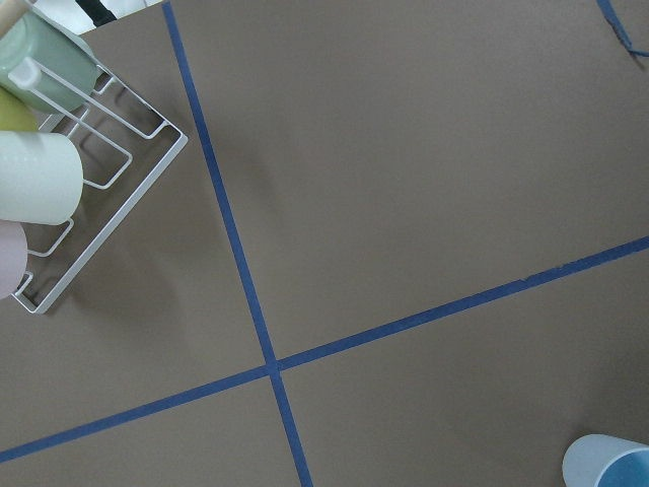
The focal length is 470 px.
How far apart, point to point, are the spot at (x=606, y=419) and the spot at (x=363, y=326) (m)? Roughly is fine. About 0.21m, straight-line.
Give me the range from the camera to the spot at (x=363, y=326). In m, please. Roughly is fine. The depth is 0.42m.
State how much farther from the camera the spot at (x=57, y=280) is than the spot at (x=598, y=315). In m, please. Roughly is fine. It's 0.06m deeper.
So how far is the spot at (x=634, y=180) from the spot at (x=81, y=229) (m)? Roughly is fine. I'd say 0.51m.
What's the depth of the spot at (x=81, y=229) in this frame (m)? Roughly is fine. Around 0.46m.
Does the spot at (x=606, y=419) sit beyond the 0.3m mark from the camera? Yes.
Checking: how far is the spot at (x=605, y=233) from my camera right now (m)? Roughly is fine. Close to 0.40m.
